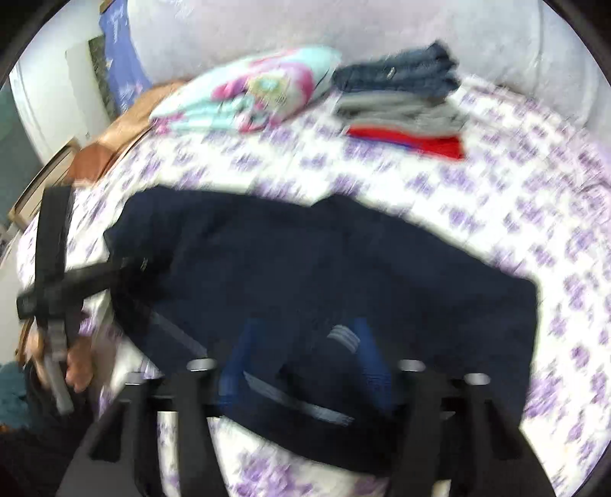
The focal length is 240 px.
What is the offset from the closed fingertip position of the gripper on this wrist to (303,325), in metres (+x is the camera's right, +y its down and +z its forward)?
(-0.004, 0.022, 0.083)

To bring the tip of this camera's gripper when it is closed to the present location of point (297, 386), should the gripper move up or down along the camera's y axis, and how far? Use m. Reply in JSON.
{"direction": "down", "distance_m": 0.067}

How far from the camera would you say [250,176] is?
1.121 feet

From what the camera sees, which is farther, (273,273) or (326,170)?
(326,170)

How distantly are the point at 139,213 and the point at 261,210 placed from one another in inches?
6.47

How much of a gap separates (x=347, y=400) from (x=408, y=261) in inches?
5.51

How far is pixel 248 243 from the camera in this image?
25.9 centimetres

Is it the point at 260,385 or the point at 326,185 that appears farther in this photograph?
the point at 326,185

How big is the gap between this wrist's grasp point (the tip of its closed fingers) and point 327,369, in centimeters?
8.0

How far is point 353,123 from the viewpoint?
1.204 feet

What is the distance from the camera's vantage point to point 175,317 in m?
0.211

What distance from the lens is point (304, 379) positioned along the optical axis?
7.07 inches

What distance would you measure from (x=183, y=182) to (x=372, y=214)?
1.074 feet

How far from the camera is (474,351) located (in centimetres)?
17.3

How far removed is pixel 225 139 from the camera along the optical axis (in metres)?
0.433

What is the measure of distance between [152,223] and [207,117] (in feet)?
1.130

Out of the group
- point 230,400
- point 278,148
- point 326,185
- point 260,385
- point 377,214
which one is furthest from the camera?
point 278,148

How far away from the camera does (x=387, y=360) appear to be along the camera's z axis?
3.14 inches

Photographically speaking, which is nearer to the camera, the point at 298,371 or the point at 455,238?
the point at 298,371

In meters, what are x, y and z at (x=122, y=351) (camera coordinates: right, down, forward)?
(-0.211, 0.104, 0.195)

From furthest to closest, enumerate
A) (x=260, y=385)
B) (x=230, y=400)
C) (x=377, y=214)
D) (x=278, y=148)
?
(x=278, y=148)
(x=377, y=214)
(x=260, y=385)
(x=230, y=400)

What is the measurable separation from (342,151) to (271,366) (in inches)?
13.54

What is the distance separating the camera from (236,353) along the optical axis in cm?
8.8

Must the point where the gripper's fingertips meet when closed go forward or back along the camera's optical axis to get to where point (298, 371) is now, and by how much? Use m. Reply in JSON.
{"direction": "forward", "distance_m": 0.056}

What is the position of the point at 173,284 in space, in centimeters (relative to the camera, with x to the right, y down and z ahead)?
(-14.5, 2.6, 23.0)

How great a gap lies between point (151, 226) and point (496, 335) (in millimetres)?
408

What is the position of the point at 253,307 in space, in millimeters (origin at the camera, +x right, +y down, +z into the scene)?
(-52, 46, 226)
